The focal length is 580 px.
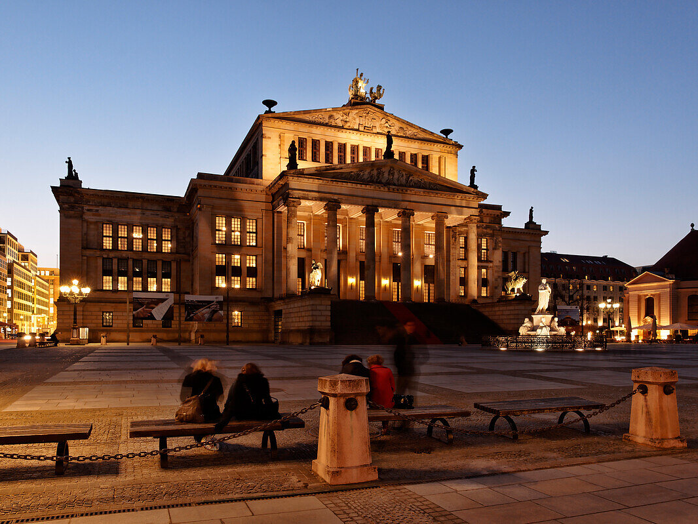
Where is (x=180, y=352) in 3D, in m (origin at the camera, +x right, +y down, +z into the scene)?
(-10.65, 5.71, 36.38)

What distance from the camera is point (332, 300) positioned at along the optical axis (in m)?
51.1

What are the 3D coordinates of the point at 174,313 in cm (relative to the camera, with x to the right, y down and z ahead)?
(-1877, 554, 6173)

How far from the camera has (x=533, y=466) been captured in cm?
846

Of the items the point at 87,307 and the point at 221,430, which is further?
the point at 87,307

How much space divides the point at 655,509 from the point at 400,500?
113 inches

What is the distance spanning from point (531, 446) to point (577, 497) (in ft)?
9.39

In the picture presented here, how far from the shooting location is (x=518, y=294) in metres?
55.3

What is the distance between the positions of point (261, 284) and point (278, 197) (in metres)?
9.87

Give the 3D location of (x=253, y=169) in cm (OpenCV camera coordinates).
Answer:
(-1100, -1063, 6613)

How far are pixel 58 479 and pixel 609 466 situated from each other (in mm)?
7714

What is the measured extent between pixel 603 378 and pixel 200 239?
4588 cm

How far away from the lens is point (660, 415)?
31.9ft

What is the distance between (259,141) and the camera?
205 feet

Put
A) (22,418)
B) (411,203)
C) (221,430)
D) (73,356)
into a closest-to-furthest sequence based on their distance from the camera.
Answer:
(221,430)
(22,418)
(73,356)
(411,203)

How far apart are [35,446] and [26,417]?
2.41 meters

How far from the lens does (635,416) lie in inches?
396

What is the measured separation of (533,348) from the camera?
39057 mm

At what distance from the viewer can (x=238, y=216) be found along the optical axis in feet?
199

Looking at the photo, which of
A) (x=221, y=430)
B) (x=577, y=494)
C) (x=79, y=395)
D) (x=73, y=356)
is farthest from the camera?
(x=73, y=356)

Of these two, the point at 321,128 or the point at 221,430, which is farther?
the point at 321,128

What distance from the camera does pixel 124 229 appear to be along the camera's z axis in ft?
209

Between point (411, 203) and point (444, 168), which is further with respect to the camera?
point (444, 168)
